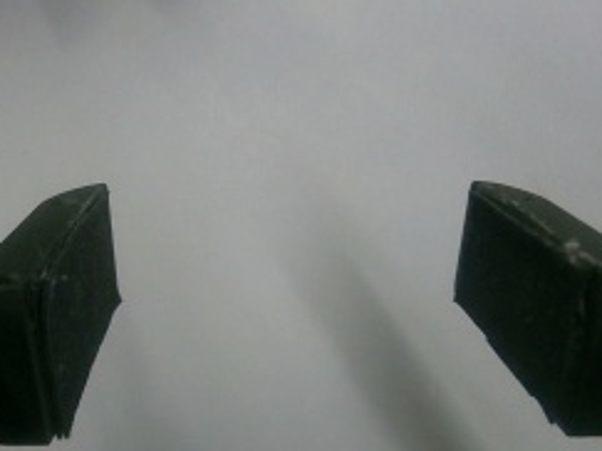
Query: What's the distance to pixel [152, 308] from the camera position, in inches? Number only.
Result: 6.4
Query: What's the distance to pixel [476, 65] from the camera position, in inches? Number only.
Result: 7.3
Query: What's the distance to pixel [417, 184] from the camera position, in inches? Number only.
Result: 6.6
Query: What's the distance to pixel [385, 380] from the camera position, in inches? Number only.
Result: 5.7
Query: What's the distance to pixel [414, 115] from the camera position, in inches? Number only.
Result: 7.1
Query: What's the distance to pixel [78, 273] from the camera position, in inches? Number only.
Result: 3.2
